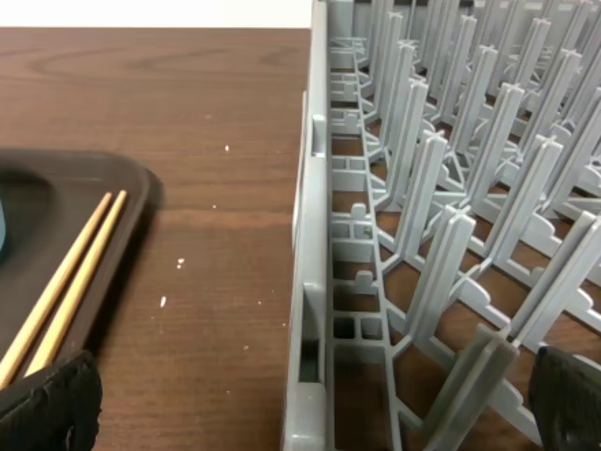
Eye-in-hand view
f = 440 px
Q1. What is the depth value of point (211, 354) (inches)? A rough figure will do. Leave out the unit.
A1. 9

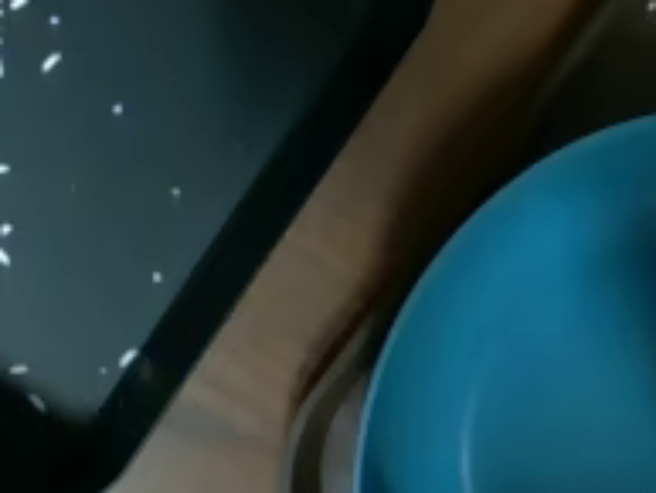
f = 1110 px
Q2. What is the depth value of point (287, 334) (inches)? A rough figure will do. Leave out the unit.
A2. 13

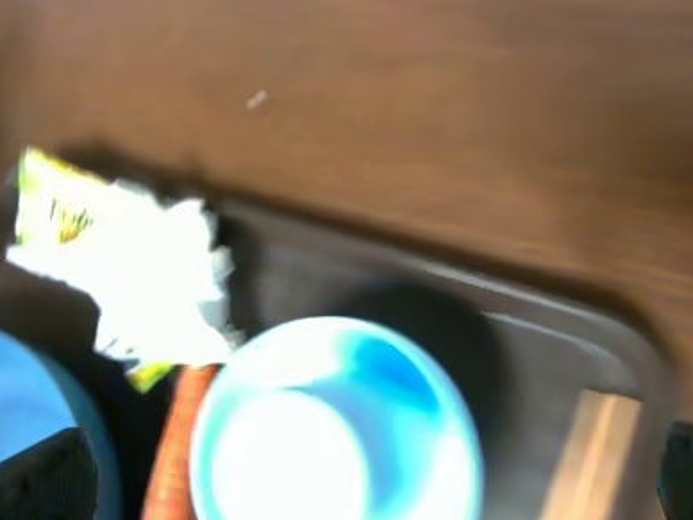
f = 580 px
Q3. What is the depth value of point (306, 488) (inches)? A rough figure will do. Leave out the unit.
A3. 8

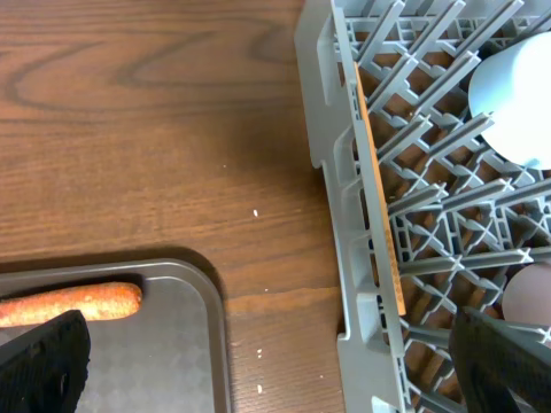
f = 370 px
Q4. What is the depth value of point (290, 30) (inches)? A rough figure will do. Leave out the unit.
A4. 16

